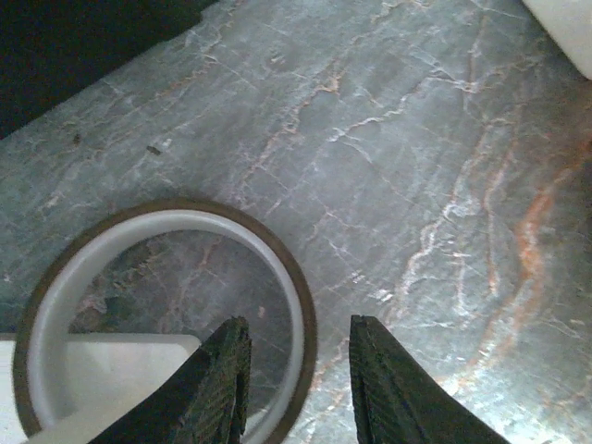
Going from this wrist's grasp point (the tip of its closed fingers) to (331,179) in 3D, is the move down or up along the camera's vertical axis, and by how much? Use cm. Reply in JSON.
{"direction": "up", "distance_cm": 5.1}

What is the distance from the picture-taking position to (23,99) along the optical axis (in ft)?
0.472

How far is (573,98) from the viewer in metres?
0.135

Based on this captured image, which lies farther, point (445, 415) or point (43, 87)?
point (43, 87)

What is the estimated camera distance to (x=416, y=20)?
0.144 m

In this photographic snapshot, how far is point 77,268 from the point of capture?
12.9 cm

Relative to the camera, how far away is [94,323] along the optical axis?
138mm

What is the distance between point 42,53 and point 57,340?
0.105 m

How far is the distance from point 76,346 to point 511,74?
18.8 cm

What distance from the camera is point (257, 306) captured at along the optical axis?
0.134 meters

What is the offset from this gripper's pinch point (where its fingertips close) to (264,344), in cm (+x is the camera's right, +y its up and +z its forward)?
(-1.5, -1.0, 3.7)

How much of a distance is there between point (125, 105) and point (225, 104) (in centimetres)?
4.3

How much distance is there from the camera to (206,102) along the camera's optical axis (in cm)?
14.6

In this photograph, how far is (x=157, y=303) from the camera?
0.137 meters

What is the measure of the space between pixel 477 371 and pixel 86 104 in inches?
7.30

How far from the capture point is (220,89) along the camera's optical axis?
147mm

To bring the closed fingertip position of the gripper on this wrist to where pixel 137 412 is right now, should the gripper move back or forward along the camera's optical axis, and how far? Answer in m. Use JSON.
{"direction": "back", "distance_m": 0.039}

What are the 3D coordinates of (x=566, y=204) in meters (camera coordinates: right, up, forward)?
(0.097, 0.008, 0.130)

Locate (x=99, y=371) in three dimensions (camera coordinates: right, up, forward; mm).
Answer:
(-67, -48, 118)

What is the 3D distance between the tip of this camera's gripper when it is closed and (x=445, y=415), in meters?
0.046

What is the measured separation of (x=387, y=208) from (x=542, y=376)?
7.9 centimetres

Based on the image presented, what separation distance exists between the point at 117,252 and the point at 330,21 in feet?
0.411

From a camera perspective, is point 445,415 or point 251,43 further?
point 251,43

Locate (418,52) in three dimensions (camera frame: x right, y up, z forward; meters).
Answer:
(0.046, 0.069, 0.142)
